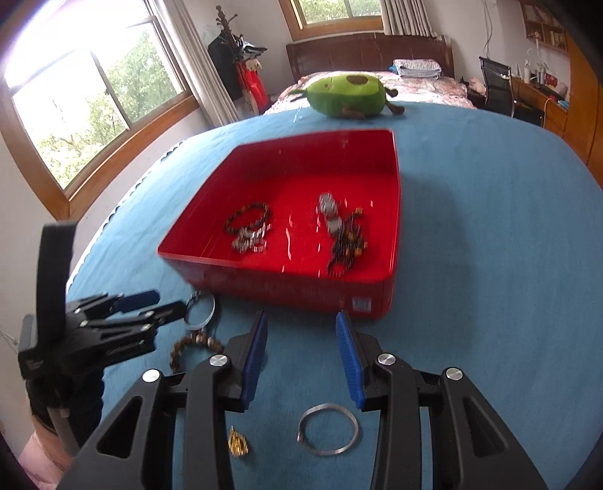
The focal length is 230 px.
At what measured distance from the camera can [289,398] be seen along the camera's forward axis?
170 mm

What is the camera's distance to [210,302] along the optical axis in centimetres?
25.2

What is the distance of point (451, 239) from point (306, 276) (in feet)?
0.565

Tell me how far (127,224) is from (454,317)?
26.13 inches

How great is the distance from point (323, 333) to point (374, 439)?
0.106 m

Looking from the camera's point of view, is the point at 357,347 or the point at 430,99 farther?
the point at 430,99

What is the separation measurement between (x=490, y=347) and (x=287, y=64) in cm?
291.8

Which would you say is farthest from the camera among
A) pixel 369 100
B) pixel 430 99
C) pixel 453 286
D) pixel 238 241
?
pixel 430 99

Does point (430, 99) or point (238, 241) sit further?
point (430, 99)

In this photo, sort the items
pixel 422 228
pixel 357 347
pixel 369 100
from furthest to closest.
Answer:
pixel 369 100 → pixel 422 228 → pixel 357 347

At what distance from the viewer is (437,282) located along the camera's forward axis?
0.636 feet

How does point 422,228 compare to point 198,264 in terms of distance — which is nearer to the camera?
point 198,264

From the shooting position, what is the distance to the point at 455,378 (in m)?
0.060

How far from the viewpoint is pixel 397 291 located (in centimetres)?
20.2

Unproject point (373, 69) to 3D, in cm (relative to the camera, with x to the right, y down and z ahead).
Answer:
(75.8, -196.7, 175.5)

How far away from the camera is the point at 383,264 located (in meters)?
0.222

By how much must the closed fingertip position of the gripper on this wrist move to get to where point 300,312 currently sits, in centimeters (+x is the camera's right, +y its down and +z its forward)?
(-0.2, 1.6, 8.7)

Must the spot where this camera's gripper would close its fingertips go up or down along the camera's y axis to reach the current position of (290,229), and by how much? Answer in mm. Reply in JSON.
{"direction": "up", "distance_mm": 70}

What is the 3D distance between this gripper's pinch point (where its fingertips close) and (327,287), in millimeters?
41

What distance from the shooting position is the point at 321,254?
25.1 cm

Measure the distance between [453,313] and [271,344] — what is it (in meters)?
0.171

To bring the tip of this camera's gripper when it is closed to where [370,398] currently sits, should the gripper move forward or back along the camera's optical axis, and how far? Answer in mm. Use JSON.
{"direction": "back", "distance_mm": 66}

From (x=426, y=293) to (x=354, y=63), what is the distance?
8.716ft

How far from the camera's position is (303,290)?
17.8cm

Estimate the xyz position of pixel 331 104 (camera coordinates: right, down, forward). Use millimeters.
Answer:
(66, -335, 427)

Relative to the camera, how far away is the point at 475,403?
1.85 inches

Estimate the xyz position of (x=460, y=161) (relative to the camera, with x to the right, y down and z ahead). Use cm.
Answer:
(25.4, -15.2, 28.2)
